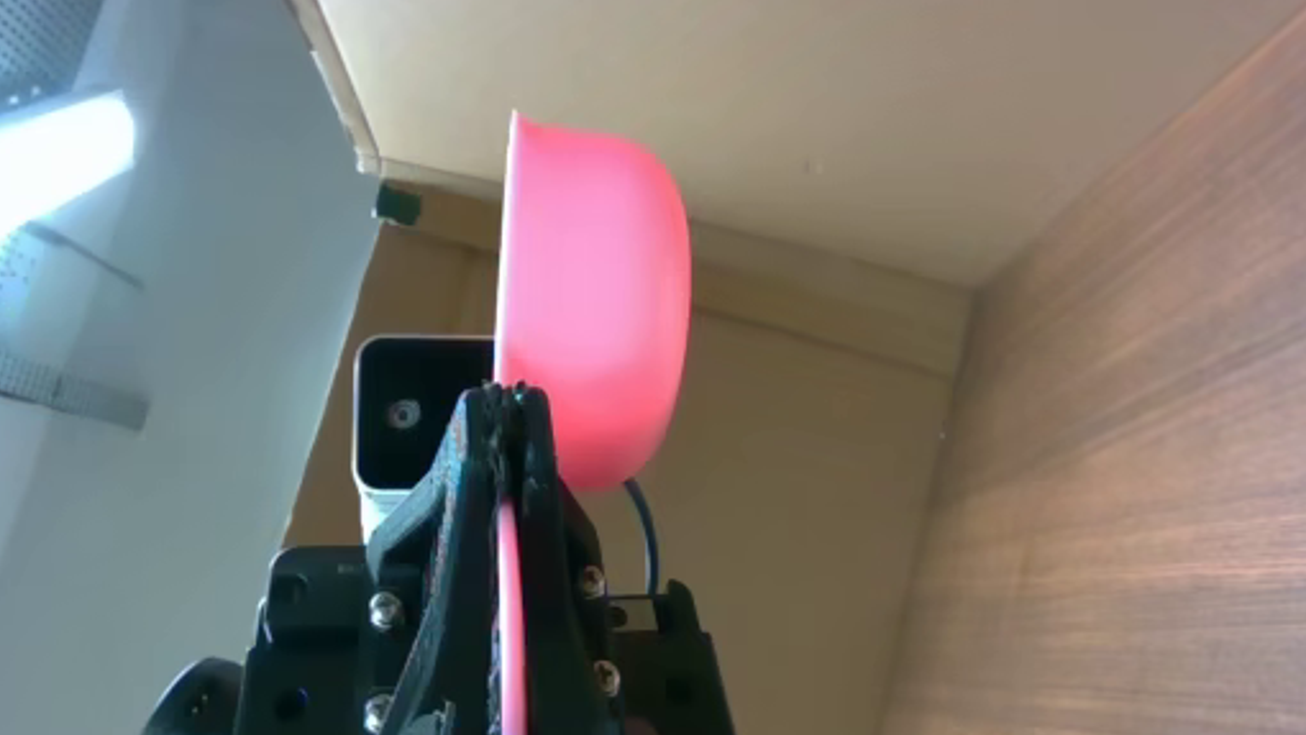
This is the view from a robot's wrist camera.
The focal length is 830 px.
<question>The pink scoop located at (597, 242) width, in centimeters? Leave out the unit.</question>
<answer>3.2</answer>
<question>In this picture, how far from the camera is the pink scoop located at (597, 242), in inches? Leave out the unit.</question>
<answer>5.4</answer>
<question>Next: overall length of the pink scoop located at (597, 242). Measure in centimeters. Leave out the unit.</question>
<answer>6.2</answer>
